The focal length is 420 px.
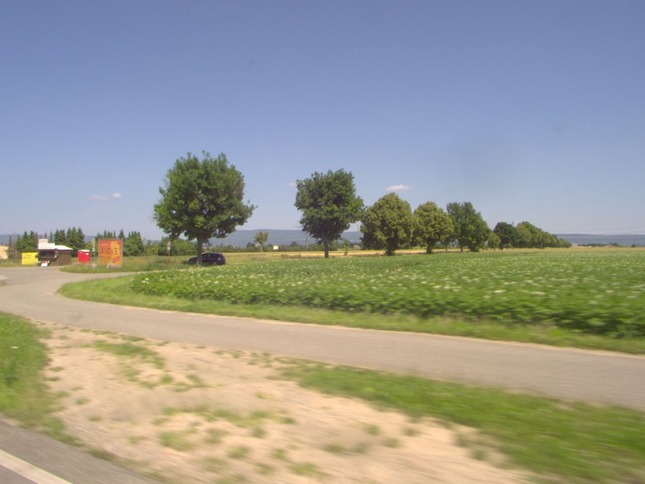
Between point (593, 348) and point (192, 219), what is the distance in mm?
37595

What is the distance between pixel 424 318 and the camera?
10491mm

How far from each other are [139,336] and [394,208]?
70.6m

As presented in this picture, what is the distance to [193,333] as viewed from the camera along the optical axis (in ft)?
27.0

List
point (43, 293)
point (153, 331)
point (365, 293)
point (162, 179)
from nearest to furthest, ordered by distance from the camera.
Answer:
point (153, 331)
point (365, 293)
point (43, 293)
point (162, 179)

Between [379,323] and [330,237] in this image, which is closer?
[379,323]

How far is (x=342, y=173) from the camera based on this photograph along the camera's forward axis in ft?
201

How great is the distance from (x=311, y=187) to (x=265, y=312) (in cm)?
5064

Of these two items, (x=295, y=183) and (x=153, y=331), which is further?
(x=295, y=183)

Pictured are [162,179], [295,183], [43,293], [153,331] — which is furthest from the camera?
[295,183]

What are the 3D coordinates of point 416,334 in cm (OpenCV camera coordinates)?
(185, 177, 855)

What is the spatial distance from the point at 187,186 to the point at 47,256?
90.7 ft

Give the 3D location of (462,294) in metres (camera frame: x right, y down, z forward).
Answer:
(3.26, 1.20, 10.21)

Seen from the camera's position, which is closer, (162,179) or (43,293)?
(43,293)

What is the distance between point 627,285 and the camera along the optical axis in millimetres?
12507

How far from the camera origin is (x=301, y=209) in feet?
207

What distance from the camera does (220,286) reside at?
14.4m

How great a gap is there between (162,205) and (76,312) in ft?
117

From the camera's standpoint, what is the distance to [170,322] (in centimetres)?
978

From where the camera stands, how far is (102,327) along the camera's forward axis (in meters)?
8.93

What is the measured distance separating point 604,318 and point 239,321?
25.2 ft

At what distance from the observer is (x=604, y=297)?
9148 mm

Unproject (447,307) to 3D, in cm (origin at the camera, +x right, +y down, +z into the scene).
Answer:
(290, 147, 1014)
